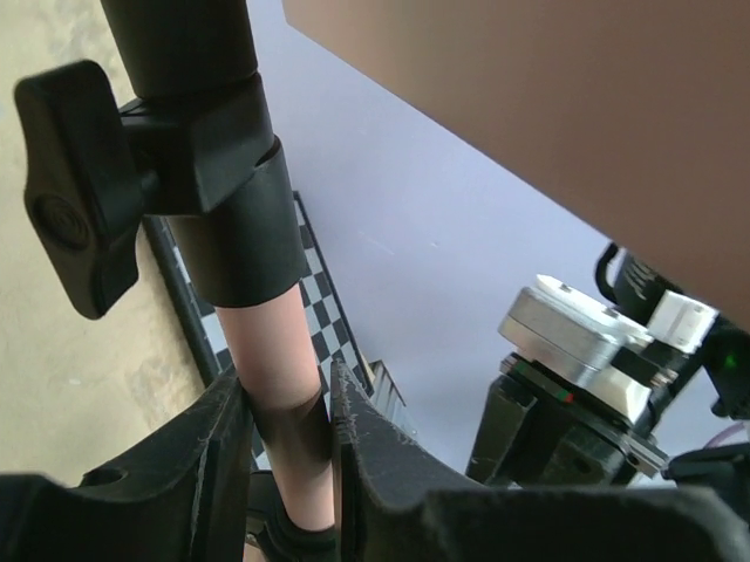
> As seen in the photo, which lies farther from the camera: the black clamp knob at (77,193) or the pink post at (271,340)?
the pink post
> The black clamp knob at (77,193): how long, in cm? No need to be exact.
about 4 cm
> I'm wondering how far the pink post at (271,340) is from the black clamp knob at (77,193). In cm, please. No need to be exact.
about 5 cm
